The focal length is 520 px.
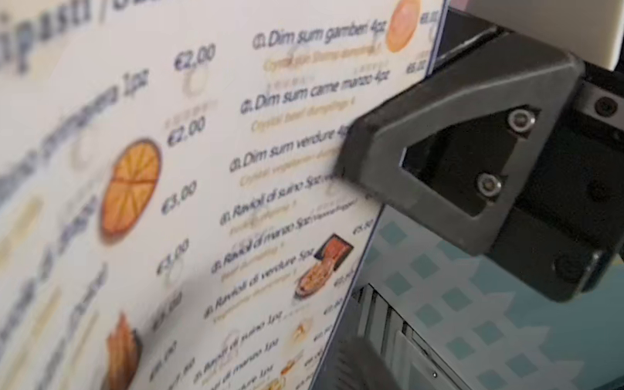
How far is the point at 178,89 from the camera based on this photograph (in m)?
0.071

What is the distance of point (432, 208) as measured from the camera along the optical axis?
0.163 metres

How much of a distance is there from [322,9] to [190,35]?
0.113ft

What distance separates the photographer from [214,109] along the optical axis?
81 mm

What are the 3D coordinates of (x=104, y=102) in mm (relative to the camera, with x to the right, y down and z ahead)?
(-25, -10, 59)

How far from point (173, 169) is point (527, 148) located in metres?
0.128

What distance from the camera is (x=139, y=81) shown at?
0.063 m

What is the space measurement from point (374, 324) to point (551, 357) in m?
0.232

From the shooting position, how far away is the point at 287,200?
0.120 m

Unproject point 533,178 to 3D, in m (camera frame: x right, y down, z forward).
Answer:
(0.070, -0.008, 0.188)

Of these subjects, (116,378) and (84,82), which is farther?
(116,378)

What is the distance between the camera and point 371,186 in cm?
13.6

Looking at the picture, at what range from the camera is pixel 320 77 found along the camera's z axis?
10.5 cm

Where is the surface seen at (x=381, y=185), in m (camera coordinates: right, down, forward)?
(0.016, -0.003, 0.139)

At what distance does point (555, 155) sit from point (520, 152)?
0.061ft

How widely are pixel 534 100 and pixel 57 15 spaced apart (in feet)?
0.484

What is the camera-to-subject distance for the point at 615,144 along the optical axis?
0.182m

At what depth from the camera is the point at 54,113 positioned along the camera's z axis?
0.053m

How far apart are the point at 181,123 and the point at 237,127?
16 mm
